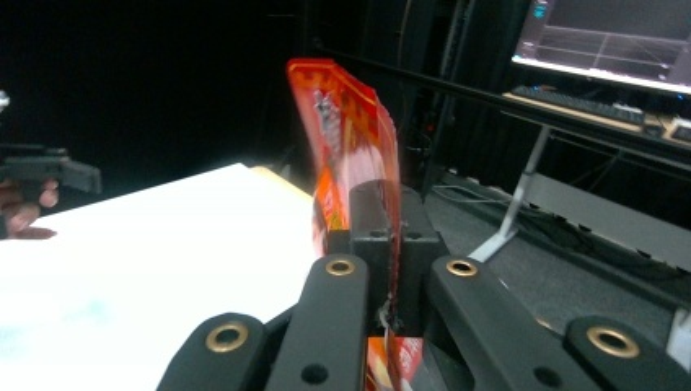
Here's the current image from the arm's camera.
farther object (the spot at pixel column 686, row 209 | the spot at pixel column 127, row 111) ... The spot at pixel column 686, row 209.
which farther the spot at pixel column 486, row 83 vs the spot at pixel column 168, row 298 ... The spot at pixel column 486, row 83.
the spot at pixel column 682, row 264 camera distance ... 5 ft.
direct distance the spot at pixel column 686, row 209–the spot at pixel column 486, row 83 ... 4 ft.
